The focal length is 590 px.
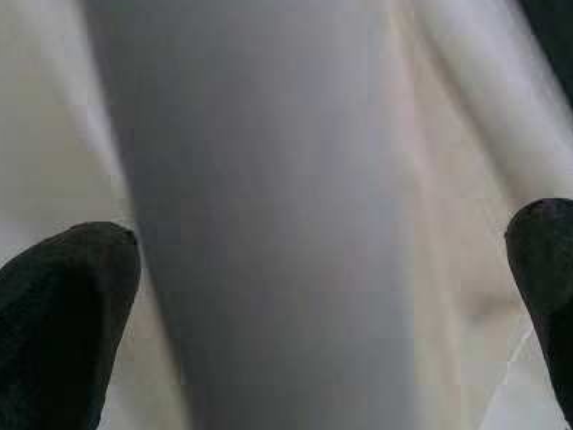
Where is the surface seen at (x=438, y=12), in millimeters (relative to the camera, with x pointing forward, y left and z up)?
(302, -78, 104)

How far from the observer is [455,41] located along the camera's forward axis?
0.995ft

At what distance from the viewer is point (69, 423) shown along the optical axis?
0.078m

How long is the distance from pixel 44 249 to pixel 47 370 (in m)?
0.018

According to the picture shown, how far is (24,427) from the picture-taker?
0.067m

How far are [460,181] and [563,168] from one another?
6.7 cm

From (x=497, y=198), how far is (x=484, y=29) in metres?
0.093

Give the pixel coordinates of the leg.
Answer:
(247, 159)

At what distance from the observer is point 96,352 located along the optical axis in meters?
0.087

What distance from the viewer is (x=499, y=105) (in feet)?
0.994

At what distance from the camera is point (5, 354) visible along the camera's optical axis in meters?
0.064

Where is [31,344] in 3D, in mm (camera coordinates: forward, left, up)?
(67, 28, -14)

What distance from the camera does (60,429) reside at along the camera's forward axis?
75 millimetres

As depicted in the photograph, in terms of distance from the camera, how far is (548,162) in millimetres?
300
